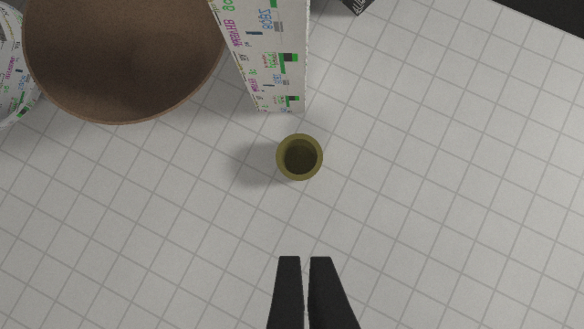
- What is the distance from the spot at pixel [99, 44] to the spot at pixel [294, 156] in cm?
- 18 cm
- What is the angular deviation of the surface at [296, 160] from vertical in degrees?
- 90°
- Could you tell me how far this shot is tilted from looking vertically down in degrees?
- 8°
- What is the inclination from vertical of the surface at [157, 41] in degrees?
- 90°
